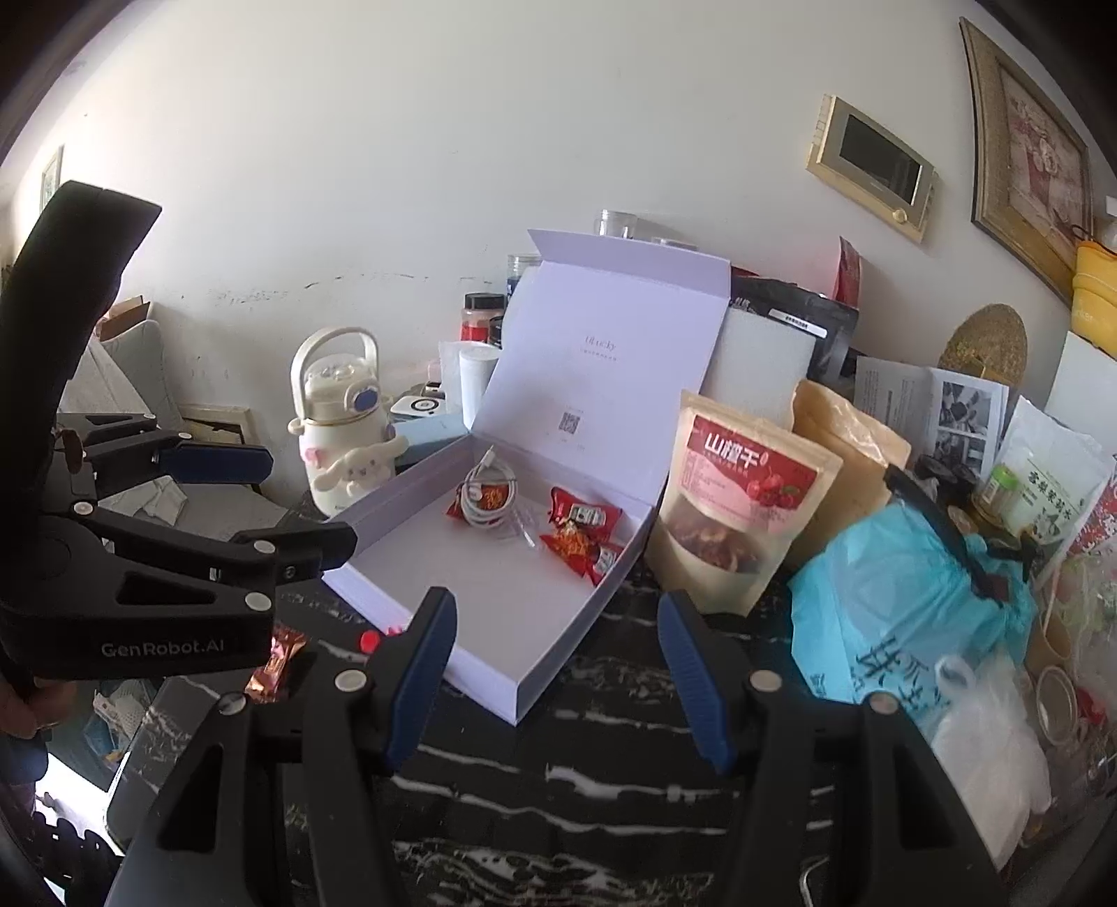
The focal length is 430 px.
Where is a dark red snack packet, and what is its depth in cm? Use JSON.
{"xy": [595, 521], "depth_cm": 39.7}
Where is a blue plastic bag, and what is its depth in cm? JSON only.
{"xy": [886, 603], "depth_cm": 21.1}
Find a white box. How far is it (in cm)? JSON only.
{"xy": [618, 322], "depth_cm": 41.1}
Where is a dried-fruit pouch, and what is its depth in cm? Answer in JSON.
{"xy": [746, 483], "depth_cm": 30.3}
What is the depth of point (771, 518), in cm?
30.4
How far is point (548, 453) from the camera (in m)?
0.43
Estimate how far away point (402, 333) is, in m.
0.65
